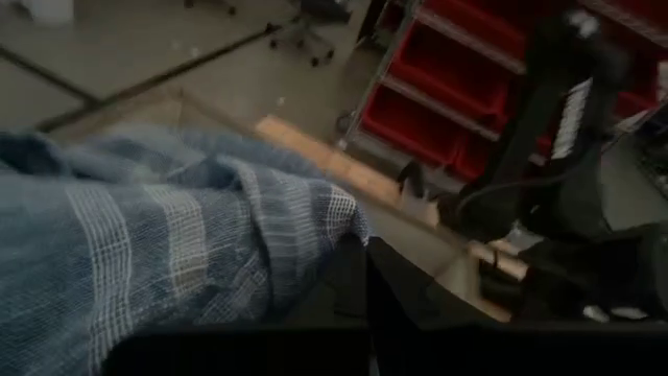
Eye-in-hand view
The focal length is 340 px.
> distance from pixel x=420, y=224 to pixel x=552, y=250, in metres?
0.192 m
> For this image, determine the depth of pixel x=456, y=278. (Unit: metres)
0.275 m, roughly.
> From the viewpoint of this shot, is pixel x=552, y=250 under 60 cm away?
yes
